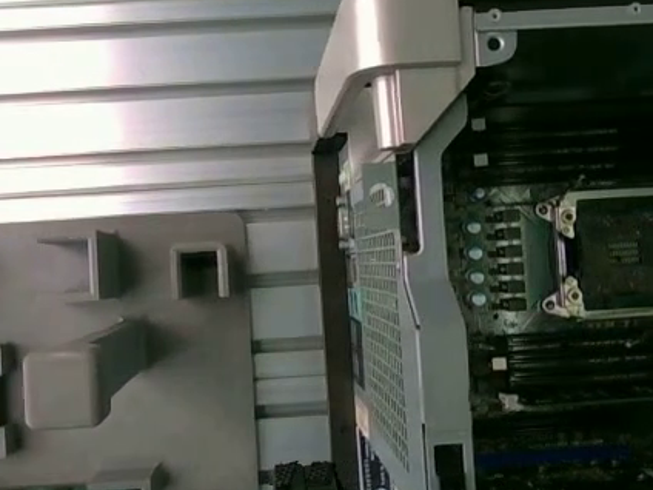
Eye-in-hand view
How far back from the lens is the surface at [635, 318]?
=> approx. 37.5 centimetres
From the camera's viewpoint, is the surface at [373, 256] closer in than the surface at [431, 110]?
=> no
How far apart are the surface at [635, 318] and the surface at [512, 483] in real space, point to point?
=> approx. 12.6 centimetres
